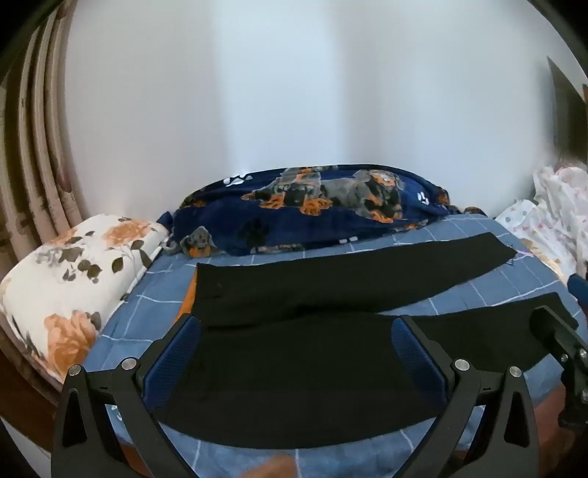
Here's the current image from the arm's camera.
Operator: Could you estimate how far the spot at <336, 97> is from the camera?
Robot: Around 21.4 in.
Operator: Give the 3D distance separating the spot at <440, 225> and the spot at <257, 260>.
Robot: Around 21.3 in.
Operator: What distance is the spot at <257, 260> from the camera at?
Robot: Around 21.2 in.
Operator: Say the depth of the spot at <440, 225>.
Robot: Around 22.8 in.
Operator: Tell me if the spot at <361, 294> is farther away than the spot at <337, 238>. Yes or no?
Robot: No.
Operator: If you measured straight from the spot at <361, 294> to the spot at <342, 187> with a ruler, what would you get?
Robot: Around 11.6 in.
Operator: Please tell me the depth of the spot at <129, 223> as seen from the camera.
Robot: Around 24.5 in.
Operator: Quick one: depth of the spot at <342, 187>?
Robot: Around 21.9 in.
